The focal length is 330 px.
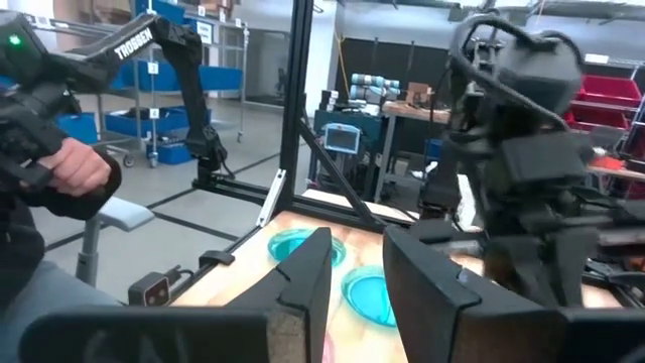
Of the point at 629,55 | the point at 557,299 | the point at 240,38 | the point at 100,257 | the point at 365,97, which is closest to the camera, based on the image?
the point at 557,299

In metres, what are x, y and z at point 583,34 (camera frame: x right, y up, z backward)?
(2.931, 1.690, -3.650)

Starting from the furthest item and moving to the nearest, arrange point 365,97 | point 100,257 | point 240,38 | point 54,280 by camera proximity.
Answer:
point 240,38 → point 365,97 → point 100,257 → point 54,280

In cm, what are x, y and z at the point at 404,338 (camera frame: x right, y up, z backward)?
(2.1, -4.1, -8.5)

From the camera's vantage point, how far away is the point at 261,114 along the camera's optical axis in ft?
18.050

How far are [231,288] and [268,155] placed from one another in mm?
3586

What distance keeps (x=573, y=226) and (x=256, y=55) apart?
5384 millimetres

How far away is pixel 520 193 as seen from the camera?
0.241m

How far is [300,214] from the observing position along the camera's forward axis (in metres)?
0.803

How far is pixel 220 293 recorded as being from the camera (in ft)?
1.636

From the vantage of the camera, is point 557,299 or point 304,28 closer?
point 557,299

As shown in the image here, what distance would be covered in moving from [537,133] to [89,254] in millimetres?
1099

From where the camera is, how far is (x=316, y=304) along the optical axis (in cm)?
6.8

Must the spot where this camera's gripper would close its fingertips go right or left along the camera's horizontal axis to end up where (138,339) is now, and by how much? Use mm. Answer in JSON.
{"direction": "left", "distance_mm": 31}

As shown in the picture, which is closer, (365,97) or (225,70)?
(365,97)

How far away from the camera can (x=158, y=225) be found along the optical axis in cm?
225.7

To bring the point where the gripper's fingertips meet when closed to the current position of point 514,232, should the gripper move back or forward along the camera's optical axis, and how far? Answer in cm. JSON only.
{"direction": "forward", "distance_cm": 13.8}

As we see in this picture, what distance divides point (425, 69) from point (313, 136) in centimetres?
368.7

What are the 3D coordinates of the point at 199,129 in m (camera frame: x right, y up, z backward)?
(-0.312, 0.135, -0.805)

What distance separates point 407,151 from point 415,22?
213.2 centimetres

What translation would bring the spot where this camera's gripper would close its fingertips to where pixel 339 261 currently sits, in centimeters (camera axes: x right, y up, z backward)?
(1.7, -13.0, -51.0)

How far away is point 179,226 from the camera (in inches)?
90.23

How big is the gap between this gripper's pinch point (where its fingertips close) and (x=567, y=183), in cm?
19.5

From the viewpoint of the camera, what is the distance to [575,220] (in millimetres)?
237

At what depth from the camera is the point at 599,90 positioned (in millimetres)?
3346

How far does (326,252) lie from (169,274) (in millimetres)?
449

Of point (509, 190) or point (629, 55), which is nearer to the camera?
point (509, 190)
